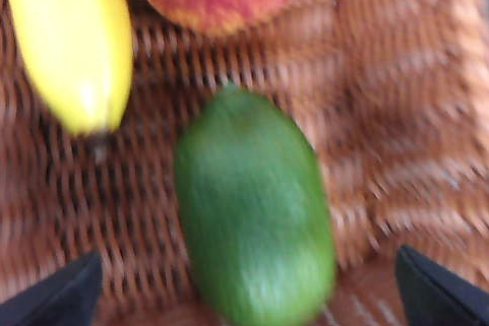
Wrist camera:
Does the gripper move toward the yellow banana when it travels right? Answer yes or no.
no
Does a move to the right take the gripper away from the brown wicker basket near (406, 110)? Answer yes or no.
no
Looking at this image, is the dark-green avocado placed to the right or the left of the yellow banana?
right
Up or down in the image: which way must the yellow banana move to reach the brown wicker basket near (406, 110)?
down
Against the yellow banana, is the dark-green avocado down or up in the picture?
down
